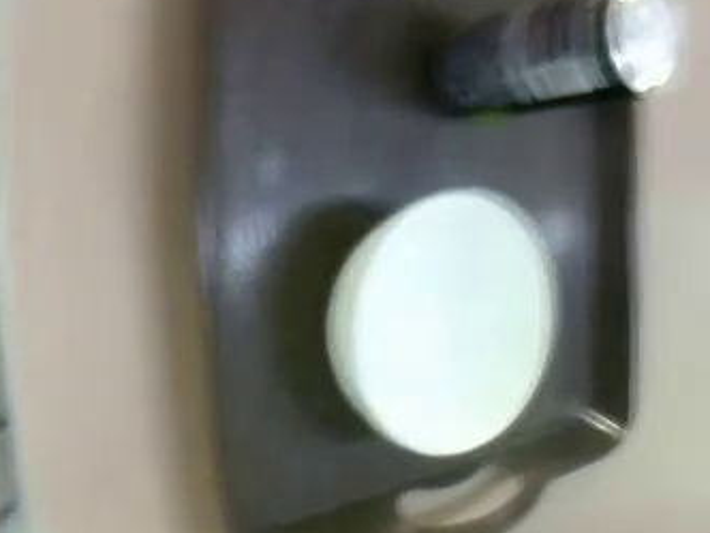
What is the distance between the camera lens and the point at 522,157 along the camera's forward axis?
1.395 ft

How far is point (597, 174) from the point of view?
46.2 cm

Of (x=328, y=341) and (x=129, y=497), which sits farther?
(x=328, y=341)

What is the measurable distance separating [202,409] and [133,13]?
0.165 metres

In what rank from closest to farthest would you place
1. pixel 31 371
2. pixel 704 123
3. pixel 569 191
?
pixel 31 371, pixel 569 191, pixel 704 123

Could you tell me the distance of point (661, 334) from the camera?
526mm

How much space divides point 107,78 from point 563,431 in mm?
328

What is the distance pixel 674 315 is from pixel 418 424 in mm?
303

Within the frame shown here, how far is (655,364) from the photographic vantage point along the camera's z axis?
522 millimetres

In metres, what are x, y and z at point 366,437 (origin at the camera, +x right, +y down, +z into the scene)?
(0.005, 0.082, 0.368)

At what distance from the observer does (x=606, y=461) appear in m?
0.493

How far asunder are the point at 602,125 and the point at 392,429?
255 millimetres

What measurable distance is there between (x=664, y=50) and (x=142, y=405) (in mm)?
264

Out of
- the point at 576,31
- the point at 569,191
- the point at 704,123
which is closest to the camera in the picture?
the point at 576,31

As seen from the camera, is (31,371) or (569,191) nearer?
(31,371)

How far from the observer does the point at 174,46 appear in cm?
30.8

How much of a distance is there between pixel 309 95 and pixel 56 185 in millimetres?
119

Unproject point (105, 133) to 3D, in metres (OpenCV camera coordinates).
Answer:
(-0.098, -0.053, 0.293)

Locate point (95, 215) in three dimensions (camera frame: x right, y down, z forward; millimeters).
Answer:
(-101, -22, 292)

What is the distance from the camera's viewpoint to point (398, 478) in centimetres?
38.1

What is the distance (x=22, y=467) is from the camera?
27.4 cm

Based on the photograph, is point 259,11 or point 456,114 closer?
point 259,11

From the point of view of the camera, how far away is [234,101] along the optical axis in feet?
1.060
